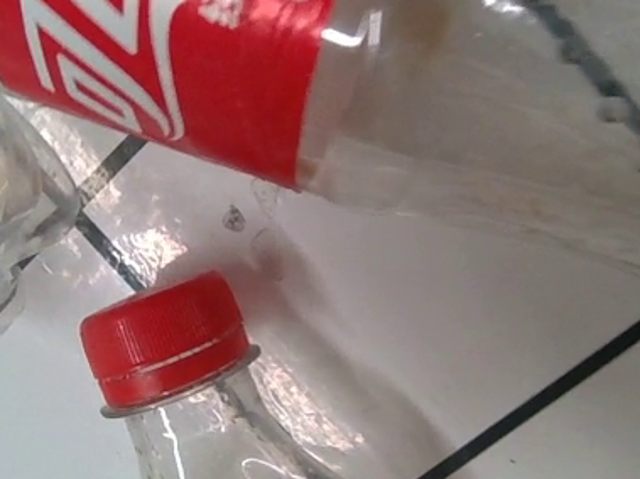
**Which of these two is further from the camera: the surface at (137,120), the surface at (260,324)?**
the surface at (260,324)

**Does the surface at (240,110) or the surface at (529,285) sit farther from the camera?**
the surface at (529,285)

